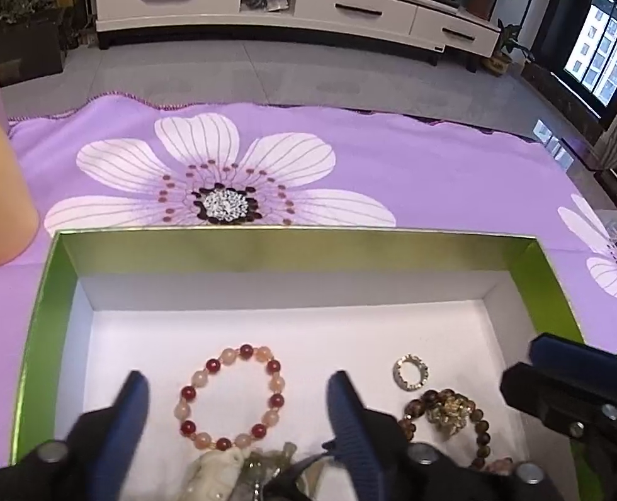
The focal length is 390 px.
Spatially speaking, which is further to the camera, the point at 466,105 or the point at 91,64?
the point at 466,105

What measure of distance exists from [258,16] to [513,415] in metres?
1.687

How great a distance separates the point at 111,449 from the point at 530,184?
1.602 ft

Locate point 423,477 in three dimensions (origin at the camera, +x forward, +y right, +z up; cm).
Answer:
(7.0, 2.7, -4.7)

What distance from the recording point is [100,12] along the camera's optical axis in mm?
1186

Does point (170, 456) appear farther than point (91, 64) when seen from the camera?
No

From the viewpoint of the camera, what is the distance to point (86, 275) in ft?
0.563

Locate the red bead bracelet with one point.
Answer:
(233, 396)

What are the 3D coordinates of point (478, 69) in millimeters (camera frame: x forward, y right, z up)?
(2119, 1130, 1150)

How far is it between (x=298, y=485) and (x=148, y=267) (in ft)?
0.398

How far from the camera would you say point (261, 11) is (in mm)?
1460

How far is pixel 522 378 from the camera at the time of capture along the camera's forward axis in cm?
12.7

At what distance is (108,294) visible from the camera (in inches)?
7.39

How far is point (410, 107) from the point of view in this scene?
147.3 cm

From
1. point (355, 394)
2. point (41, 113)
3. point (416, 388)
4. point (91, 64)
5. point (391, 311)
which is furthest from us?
point (91, 64)

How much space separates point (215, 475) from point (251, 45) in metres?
1.729

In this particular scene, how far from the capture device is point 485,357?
0.243 meters

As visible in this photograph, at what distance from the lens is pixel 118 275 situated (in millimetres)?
177
